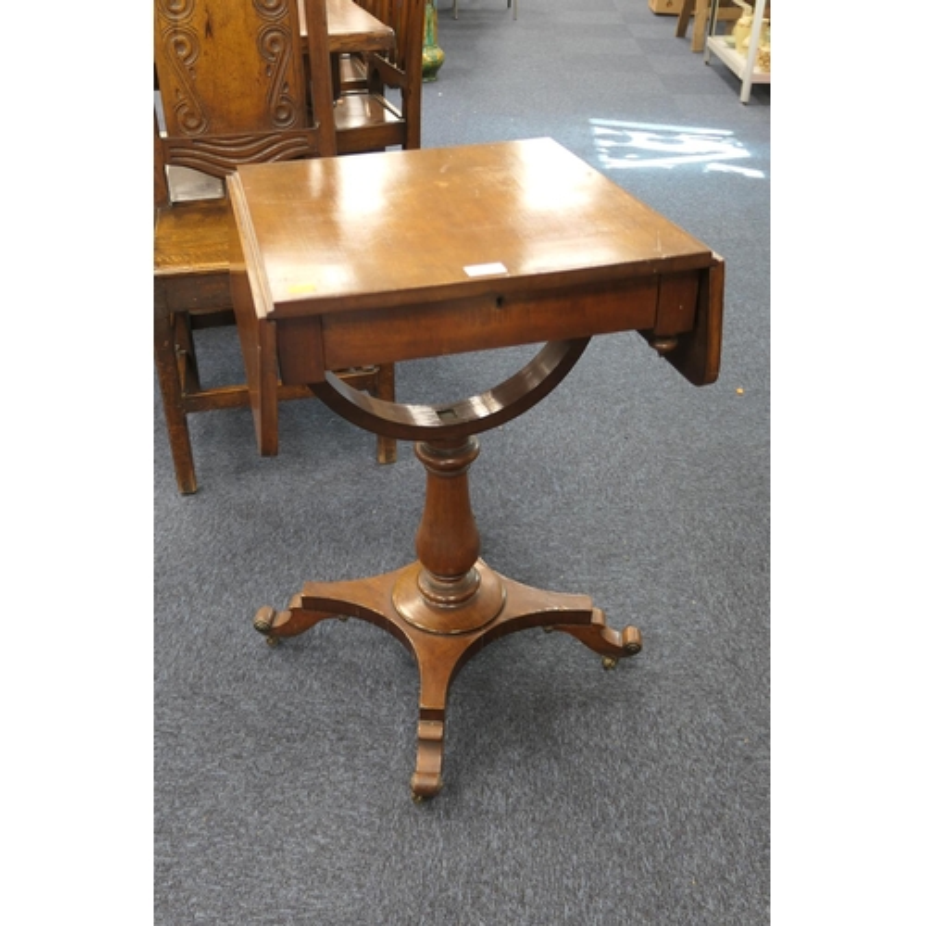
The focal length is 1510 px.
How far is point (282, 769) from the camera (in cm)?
226.8
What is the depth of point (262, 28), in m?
2.697
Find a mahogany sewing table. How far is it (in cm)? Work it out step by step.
Location: (458, 300)
Endpoints: (430, 795), (475, 145)
Apparent span = sqrt((475 - 430)^2 + (795 - 145)^2) = 652 px
Physical span ≈ 86.4 cm
Distance = focal length * physical span / apparent span = 1510 * 86.4 / 652 = 200.1 cm
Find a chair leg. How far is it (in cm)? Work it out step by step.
Location: (173, 393)
Endpoints: (156, 280), (187, 493)
Apparent span = sqrt((187 - 156)^2 + (493 - 280)^2) = 215 px
Physical span ≈ 38.8 cm
Distance = focal length * physical span / apparent span = 1510 * 38.8 / 215 = 272.5 cm
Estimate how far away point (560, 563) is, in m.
2.650
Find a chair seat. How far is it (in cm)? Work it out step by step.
Location: (193, 237)
Endpoints: (154, 262), (230, 212)
Apparent span = sqrt((230 - 154)^2 + (262 - 212)^2) = 91 px
Physical span ≈ 16.4 cm
Distance = focal length * physical span / apparent span = 1510 * 16.4 / 91 = 272.1 cm
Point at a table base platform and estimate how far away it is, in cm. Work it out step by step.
Location: (447, 641)
Endpoints: (254, 626), (639, 638)
Apparent span = sqrt((639 - 254)^2 + (638 - 626)^2) = 385 px
Physical span ≈ 61.1 cm
Distance = focal length * physical span / apparent span = 1510 * 61.1 / 385 = 239.6 cm
